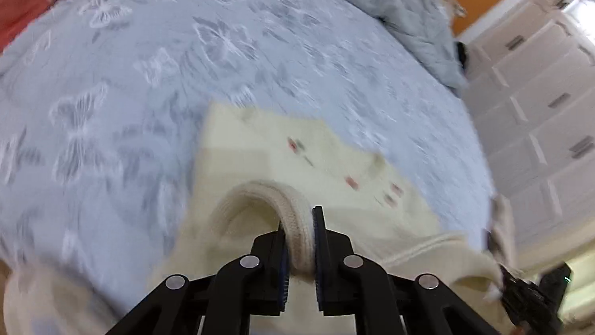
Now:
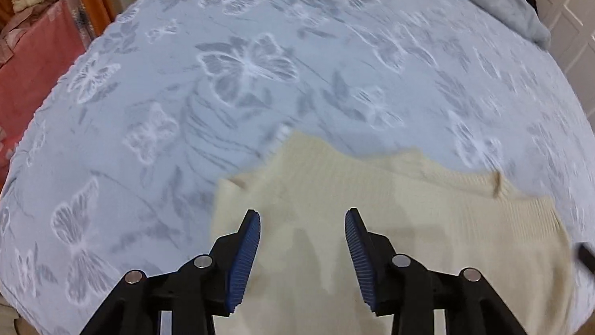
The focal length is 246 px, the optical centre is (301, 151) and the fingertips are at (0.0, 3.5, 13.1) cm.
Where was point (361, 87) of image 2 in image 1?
[295, 77]
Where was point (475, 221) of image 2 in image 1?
[357, 174]
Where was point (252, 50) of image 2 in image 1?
[231, 34]
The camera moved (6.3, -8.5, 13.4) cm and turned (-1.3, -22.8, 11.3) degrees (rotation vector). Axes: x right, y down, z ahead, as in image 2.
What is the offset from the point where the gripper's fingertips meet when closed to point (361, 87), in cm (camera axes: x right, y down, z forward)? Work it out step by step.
In image 1: (295, 77)
Lens distortion: small
With the camera's turn undone = (295, 77) rotated by (1.3, 22.8, -11.3) degrees = (380, 59)
Shift in y = 59 − 87 = -28 px
Pixels from centre = 59 − 151 = -92 px
Depth = (focal length × move down − pixels from centre × move ahead) / shift = (246 × (-8.5) − (-92) × 13.4) / (-28) = (-2091 − (-1232.8)) / (-28) = -858.2 / (-28) = 30.7 cm
Right of the camera ≈ 7.8 cm
Down from the camera ≈ -8.4 cm
Offset = (right, down, depth) − fingertips = (7.8, -8.4, 30.7) − (0.0, 3.5, 13.1) = (7.8, -11.9, 17.6) cm
Would the fingertips close on that exact spot? no
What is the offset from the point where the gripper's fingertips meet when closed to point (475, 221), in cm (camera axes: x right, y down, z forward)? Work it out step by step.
In image 1: (357, 174)
Lens distortion: too large to triangulate
Estimated depth ≈ 22.1 cm
Right of the camera ≈ 19.9 cm
Down from the camera ≈ 8.1 cm
Offset = (right, down, depth) − fingertips = (19.9, 8.1, 22.1) − (0.0, 3.5, 13.1) = (19.9, 4.6, 9.0) cm
Would the fingertips close on that exact spot? no
